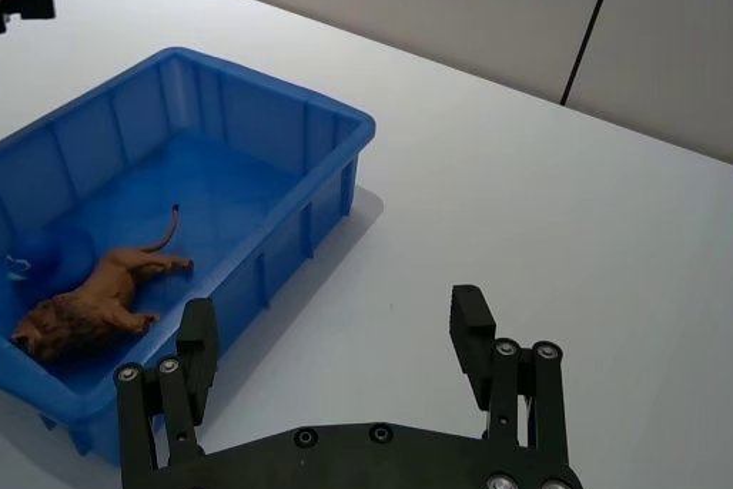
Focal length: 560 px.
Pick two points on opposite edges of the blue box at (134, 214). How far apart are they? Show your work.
Physical size ≈ 17.9 cm
Edges: (37, 121), (248, 324)
Size in pixels = √((248 − 37)² + (324 − 121)²) = 293 px
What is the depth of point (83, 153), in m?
0.38
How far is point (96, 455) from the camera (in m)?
0.27
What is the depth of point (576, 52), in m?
0.50
